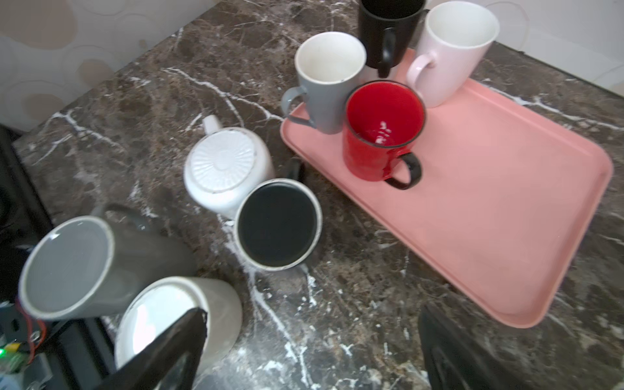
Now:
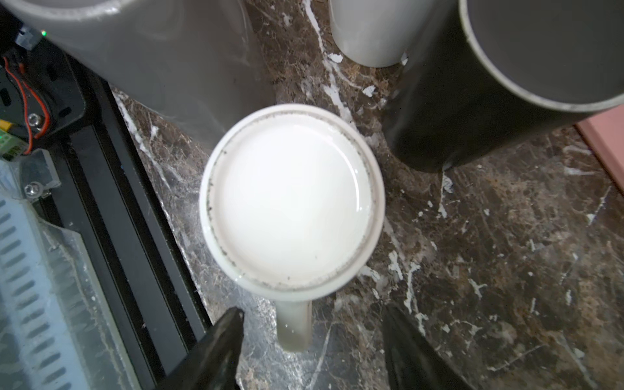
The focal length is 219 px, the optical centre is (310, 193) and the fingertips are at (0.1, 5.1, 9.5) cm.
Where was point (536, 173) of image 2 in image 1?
[363, 254]
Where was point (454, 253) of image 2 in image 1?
[326, 329]
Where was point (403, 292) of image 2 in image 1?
[299, 371]
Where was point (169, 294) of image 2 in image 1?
out of view
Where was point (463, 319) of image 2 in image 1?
[343, 377]
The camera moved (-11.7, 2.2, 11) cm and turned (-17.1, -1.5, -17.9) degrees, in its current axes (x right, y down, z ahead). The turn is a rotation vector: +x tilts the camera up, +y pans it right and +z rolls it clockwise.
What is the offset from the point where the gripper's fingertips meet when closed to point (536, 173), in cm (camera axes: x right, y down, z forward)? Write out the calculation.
In image 1: (363, 254)
Lens distortion: small
Corrected for the turn = (363, 254) rotated by (17.1, 1.5, 17.9) degrees = (356, 202)
Parallax in x = 356 - 536 = -180 px
Pixels from centre = 356 - 310 = 46 px
Depth = (focal length * move right - pixels from centre * move ahead) / parallax = (219 * (-11.7) - 46 * 11) / (-180) = (-2562.3 - 506) / (-180) = -3068.3 / (-180) = 17.0 cm
Right of the camera = (x - centre x) * depth / focal length = (536 - 310) * 17.0 / 219 = 17.5 cm
Down from the camera = (y - centre y) * depth / focal length = (173 - 193) * 17.0 / 219 = -1.6 cm
Offset = (right, down, depth) - fingertips = (17.5, -1.6, 17.0) - (0.1, 5.1, 9.5) = (17.4, -6.7, 7.5) cm
Would the fingertips close on that exact spot? no
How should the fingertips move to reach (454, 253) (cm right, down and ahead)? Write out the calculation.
In image 1: (326, 329)
Lens distortion: small
Corrected for the turn = (326, 329) rotated by (17.1, 1.5, 17.9) degrees = (301, 251)
Parallax in x = 301 - 454 = -153 px
Pixels from centre = 301 - 310 = -9 px
Depth = (focal length * move right - pixels from centre * move ahead) / parallax = (219 * (-11.7) - (-9) * 11) / (-153) = (-2562.3 - (-99)) / (-153) = -2463.3 / (-153) = 16.1 cm
Right of the camera: about 10.6 cm
Down from the camera: about 4.1 cm
Offset = (right, down, depth) - fingertips = (10.6, 4.1, 16.1) - (0.1, 5.1, 9.5) = (10.5, -1.0, 6.6) cm
Would the fingertips close on that exact spot? no
